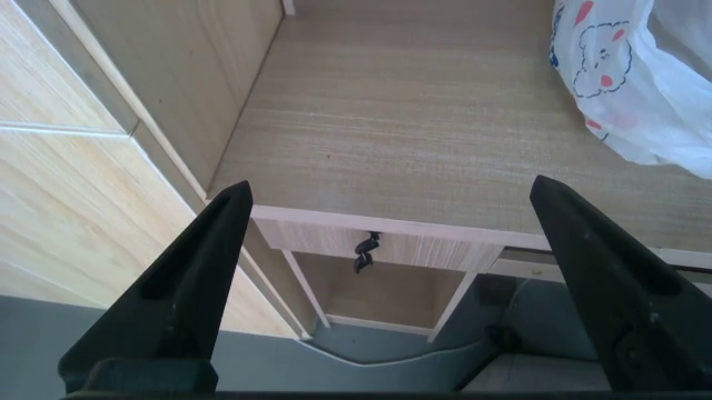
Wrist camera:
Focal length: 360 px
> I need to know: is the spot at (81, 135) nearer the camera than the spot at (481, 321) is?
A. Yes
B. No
A
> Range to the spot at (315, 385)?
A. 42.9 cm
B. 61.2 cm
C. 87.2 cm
C
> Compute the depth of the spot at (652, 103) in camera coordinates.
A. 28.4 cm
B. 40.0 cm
A
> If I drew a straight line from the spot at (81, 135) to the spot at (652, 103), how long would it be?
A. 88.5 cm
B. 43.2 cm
B
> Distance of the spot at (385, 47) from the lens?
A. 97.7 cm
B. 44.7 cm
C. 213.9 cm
B
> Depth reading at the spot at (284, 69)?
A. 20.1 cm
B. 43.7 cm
B
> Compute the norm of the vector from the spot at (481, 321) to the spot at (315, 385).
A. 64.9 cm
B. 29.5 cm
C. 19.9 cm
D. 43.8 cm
D
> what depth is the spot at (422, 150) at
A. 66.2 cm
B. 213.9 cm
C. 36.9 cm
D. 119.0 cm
C
